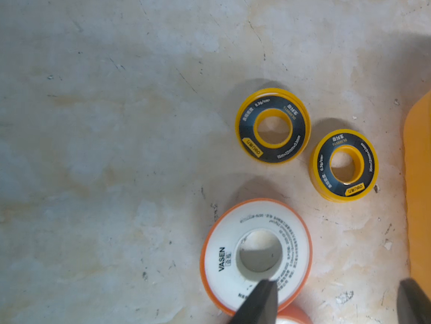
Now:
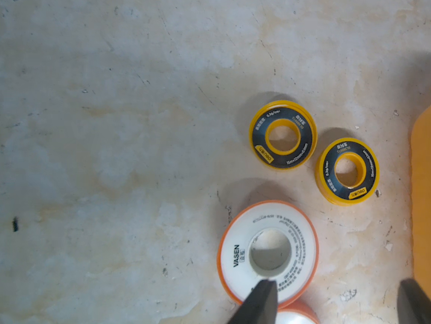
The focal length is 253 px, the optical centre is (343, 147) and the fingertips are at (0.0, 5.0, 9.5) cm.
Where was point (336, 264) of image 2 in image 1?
[331, 265]
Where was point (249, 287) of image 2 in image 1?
[236, 293]
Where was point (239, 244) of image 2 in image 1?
[224, 246]
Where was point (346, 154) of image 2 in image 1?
[343, 147]
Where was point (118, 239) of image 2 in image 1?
[92, 241]
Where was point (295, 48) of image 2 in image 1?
[287, 30]
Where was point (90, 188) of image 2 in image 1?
[59, 186]
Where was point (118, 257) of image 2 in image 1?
[92, 260]
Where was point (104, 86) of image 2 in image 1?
[72, 72]
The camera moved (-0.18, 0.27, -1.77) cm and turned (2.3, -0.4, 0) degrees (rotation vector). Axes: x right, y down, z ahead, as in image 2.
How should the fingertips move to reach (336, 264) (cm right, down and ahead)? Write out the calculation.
Match in image 1: (331, 265)
Lens distortion: small
With the camera's turn undone = (331, 265) rotated by (-2.3, 0.4, 0) degrees = (333, 278)
Parallax in y = 278 - 264 = 14 px
Pixels from centre = 278 - 147 = 131 px
Depth = (focal length × move down - pixels from centre × move ahead) / parallax = (253 × 0.27 - 131 × (-1.77)) / 14 = (68.31 - (-231.87)) / 14 = 300.18 / 14 = 21.4 cm
Right of the camera ≈ -0.6 cm
Down from the camera ≈ 9.3 cm
From the fingertips = (right, down, depth) - fingertips = (-0.6, 9.3, 21.4) - (0.0, 5.0, 9.5) = (-0.6, 4.3, 11.9) cm
Between the fingers? no
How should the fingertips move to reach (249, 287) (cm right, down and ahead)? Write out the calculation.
Match in image 1: (236, 293)
Lens distortion: small
With the camera's turn undone = (236, 293) rotated by (-2.3, 0.4, 0) degrees = (235, 306)
Parallax in y = 306 - 287 = 19 px
Pixels from centre = 306 - 147 = 159 px
Depth = (focal length × move down - pixels from centre × move ahead) / parallax = (253 × 0.27 - 159 × (-1.77)) / 19 = (68.31 - (-281.43)) / 19 = 349.74 / 19 = 18.4 cm
Right of the camera ≈ -6.8 cm
Down from the camera ≈ 9.5 cm
From the fingertips = (right, down, depth) - fingertips = (-6.8, 9.5, 18.4) - (0.0, 5.0, 9.5) = (-6.8, 4.5, 8.9) cm
Between the fingers? no
